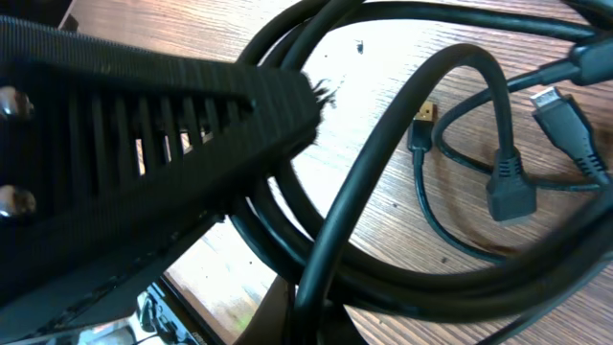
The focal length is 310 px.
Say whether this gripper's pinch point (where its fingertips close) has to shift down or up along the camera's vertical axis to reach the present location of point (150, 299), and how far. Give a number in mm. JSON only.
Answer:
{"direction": "down", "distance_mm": 147}

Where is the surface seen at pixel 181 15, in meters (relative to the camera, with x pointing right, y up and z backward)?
(-0.139, 0.178, -0.353)

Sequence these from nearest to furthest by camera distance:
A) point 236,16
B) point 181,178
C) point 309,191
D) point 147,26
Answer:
point 181,178, point 309,191, point 236,16, point 147,26

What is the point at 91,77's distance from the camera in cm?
6.5

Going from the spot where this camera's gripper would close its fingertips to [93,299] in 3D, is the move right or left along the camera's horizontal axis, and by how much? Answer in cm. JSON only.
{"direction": "left", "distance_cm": 4.9}

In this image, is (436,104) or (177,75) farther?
(436,104)

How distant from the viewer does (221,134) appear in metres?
0.066

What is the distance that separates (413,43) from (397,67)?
0.057ft

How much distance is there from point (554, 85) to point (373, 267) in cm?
15.7

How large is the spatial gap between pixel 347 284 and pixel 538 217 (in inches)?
6.15

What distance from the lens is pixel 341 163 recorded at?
24.5 centimetres

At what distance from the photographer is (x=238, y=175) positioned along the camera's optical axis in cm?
6.6

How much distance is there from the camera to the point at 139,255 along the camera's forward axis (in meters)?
0.064

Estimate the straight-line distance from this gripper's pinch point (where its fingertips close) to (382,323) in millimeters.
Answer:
179

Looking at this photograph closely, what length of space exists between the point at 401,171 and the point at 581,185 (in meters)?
0.095

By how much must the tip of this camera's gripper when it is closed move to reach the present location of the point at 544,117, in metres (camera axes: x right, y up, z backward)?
(0.112, 0.060, -0.048)

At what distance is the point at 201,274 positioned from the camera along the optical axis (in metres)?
0.394

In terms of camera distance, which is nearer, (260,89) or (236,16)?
(260,89)

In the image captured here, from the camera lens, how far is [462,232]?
0.196 meters

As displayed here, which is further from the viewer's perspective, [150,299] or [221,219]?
[150,299]

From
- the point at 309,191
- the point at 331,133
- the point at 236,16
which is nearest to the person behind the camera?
the point at 331,133

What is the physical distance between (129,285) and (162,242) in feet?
0.063

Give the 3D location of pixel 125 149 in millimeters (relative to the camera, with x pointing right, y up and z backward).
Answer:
(-37, 5, -64)

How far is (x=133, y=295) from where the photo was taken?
0.271ft

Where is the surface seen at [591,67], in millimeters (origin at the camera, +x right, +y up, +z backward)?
(108, 39, -115)

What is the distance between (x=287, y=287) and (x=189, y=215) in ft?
0.105

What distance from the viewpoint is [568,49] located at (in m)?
0.155
